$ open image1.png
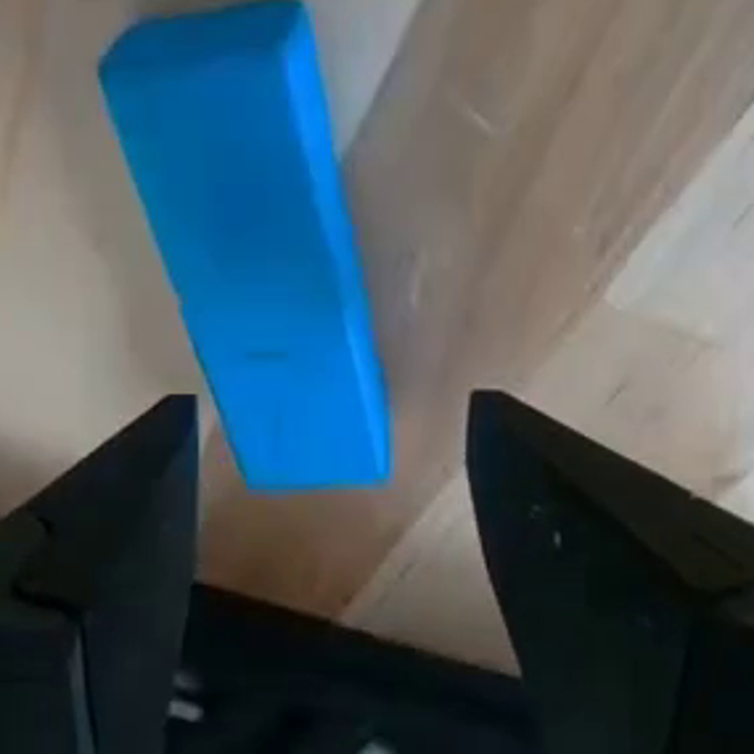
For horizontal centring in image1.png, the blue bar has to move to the right.
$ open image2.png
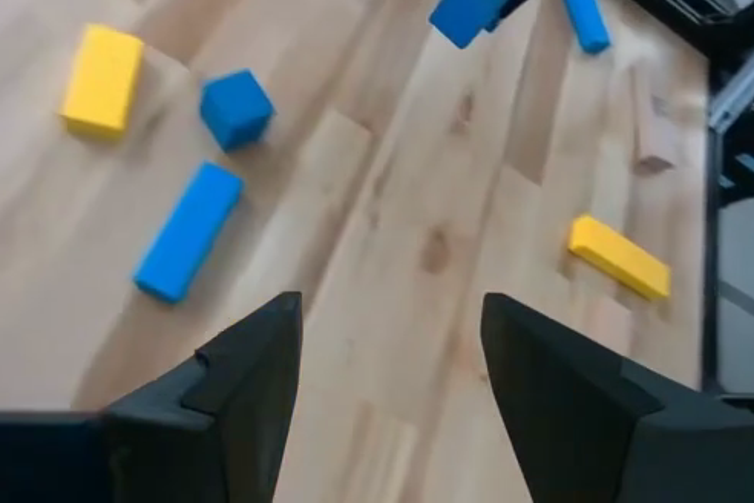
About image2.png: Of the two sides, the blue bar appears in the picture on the left.
